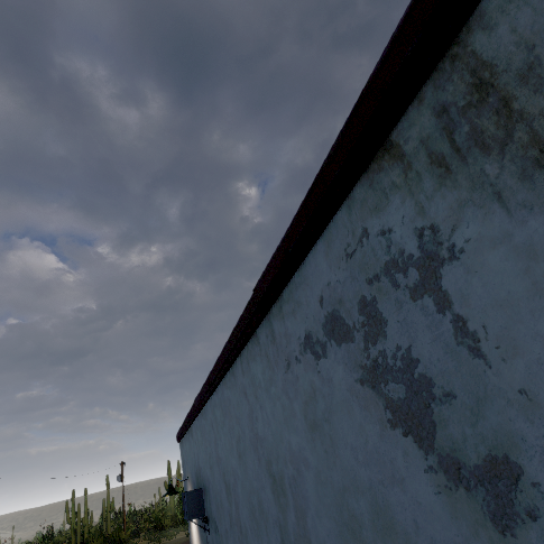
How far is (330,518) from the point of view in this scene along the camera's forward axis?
245cm

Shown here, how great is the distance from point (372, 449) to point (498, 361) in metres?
1.01

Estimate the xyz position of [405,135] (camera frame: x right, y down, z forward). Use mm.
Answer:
(624, -629, 1738)

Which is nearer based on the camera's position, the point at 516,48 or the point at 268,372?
the point at 516,48

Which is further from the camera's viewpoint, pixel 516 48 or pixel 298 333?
pixel 298 333

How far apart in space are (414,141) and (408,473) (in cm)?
160

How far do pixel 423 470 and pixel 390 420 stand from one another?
0.28 m

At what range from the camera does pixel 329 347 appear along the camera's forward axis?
95.2 inches

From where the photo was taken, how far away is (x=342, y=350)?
226 centimetres

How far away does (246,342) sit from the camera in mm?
4119

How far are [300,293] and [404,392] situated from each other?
1228 millimetres

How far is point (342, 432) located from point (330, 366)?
0.43m

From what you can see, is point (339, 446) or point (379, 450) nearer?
point (379, 450)

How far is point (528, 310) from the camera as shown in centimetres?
121

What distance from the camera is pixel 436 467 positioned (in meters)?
1.56

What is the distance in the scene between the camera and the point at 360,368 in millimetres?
2089

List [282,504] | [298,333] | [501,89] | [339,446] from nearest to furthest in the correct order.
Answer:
[501,89], [339,446], [298,333], [282,504]

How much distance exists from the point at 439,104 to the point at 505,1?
35 cm

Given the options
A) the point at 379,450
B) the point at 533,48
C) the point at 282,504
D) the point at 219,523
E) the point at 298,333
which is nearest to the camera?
the point at 533,48

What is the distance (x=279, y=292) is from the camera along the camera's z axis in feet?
10.3

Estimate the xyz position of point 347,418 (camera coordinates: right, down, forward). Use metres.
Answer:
(0.48, 0.95, 2.23)

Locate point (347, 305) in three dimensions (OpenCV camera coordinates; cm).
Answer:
(47, 22, 221)

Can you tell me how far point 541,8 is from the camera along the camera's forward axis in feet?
3.90
